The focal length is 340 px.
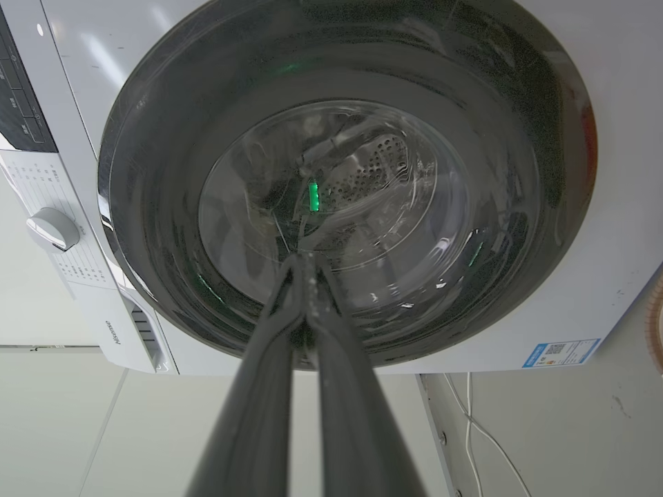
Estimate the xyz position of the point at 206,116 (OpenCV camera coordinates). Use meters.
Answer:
(-0.108, -0.114, 0.284)

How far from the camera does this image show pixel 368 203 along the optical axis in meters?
0.424

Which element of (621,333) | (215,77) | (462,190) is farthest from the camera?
(621,333)

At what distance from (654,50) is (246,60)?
0.377 metres

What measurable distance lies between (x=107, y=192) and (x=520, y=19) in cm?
38.8

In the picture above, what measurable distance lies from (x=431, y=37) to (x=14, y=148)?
449 millimetres

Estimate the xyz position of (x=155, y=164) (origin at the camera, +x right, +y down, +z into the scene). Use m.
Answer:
(-0.164, -0.078, 0.302)

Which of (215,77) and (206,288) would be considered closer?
(215,77)

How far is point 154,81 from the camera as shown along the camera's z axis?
10.14 inches

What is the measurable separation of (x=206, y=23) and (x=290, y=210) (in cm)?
21.5

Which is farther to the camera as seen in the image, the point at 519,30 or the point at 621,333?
the point at 621,333

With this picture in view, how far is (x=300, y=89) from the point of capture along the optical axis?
0.280 m

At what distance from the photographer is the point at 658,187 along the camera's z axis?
425mm

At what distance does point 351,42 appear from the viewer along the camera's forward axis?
0.834ft

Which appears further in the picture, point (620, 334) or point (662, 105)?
point (620, 334)

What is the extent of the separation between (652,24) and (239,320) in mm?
530

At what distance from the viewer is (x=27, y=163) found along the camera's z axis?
35.9cm

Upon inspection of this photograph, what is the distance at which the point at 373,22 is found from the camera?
0.244m

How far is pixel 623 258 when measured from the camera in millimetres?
493

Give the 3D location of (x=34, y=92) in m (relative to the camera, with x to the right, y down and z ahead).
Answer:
(-0.307, -0.161, 0.315)

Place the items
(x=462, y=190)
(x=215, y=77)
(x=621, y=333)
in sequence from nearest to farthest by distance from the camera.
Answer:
(x=215, y=77), (x=462, y=190), (x=621, y=333)

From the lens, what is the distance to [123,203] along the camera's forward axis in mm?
323

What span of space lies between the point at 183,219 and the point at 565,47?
398 millimetres
